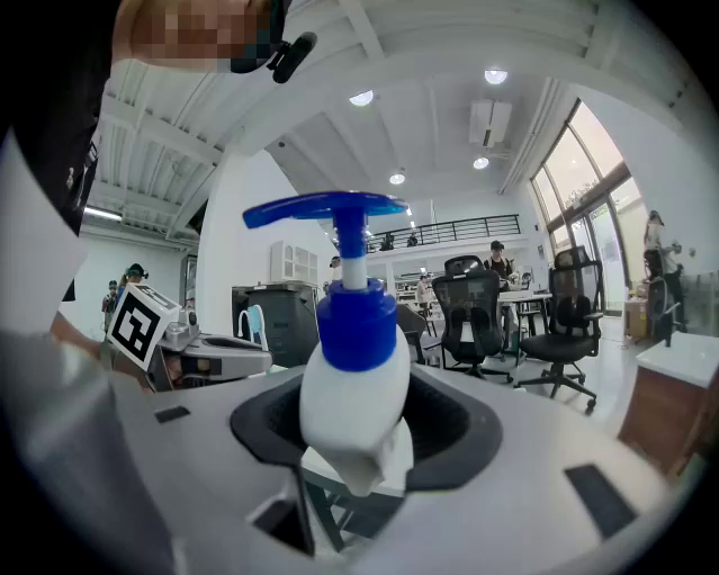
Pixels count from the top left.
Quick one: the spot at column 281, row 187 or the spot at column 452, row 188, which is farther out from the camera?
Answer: The spot at column 452, row 188
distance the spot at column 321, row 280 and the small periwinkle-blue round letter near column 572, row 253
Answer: I don't see any small periwinkle-blue round letter in this image.
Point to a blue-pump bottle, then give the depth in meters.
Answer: column 350, row 389, 0.06 metres
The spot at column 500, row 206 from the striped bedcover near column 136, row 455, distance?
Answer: I'd need a view that shows the striped bedcover, and this one doesn't.
